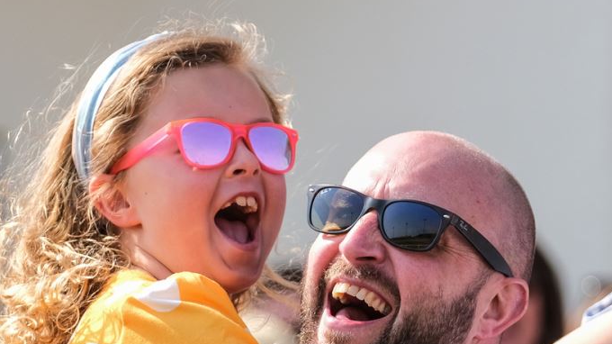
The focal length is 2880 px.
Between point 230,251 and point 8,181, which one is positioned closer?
point 230,251

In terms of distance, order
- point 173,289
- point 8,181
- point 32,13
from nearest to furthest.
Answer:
1. point 173,289
2. point 8,181
3. point 32,13

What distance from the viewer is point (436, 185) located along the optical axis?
15.9ft

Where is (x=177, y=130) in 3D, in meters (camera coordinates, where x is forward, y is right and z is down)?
(5.11, -0.23, -0.07)

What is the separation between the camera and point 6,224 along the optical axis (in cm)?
591

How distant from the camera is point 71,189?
18.4ft

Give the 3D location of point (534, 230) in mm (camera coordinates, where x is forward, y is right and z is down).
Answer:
(5063, 401, 102)

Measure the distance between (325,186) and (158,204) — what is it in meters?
0.33

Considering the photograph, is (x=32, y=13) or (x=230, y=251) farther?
(x=32, y=13)

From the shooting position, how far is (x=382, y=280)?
4.78 metres

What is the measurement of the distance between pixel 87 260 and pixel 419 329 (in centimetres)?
80

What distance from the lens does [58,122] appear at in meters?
6.03

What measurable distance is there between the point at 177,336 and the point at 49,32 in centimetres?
977

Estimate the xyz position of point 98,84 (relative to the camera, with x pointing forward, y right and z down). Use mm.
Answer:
(5514, -398, -168)

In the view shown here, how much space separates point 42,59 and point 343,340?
31.5ft

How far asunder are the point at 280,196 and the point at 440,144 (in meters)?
0.48

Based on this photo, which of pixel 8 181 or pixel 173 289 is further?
pixel 8 181

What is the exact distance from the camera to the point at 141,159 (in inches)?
204

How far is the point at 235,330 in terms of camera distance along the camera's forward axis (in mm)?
4638

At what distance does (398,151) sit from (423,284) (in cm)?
33

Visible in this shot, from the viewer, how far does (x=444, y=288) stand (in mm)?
4762

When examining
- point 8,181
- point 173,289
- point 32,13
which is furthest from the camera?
point 32,13

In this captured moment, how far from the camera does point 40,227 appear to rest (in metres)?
5.62
